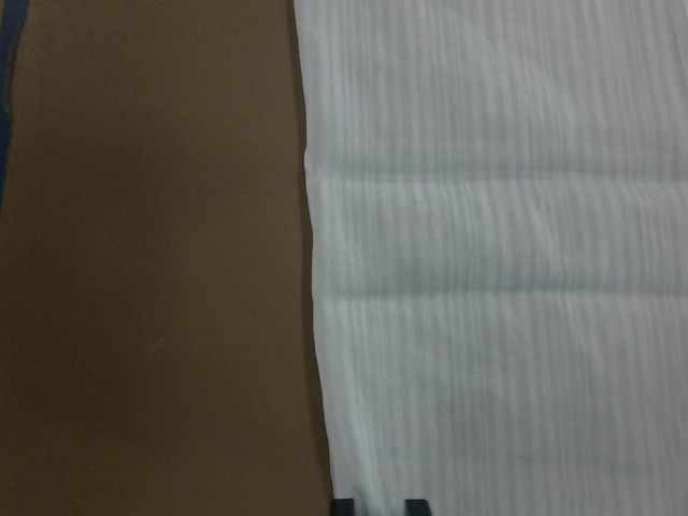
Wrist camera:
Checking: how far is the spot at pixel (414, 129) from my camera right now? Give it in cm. 18.3cm
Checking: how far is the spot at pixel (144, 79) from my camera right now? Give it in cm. 18.7cm
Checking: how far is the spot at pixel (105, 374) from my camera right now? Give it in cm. 17.1cm
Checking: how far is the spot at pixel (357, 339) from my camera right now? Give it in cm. 17.1cm
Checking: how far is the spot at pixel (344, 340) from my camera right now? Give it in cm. 17.1cm
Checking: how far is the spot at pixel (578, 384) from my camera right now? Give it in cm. 16.8cm
